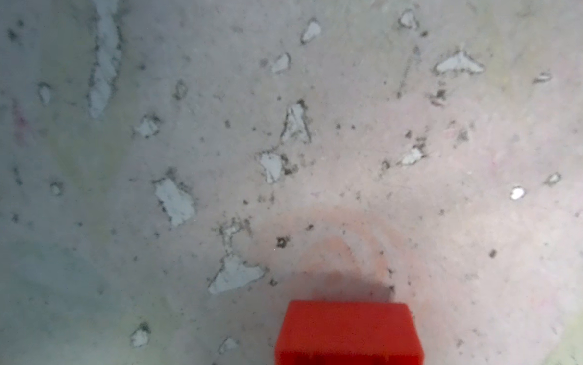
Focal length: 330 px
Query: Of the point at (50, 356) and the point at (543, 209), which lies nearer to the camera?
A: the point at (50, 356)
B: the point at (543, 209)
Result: B
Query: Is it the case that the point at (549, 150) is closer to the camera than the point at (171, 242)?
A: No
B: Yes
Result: B
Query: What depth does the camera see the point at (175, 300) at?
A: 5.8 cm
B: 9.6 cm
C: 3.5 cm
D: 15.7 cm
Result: B
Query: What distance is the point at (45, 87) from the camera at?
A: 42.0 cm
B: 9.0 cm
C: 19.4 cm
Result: B
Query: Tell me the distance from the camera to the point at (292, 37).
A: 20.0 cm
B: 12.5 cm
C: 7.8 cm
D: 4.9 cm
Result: C
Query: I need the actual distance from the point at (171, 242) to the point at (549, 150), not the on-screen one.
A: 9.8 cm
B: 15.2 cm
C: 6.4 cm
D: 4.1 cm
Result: A
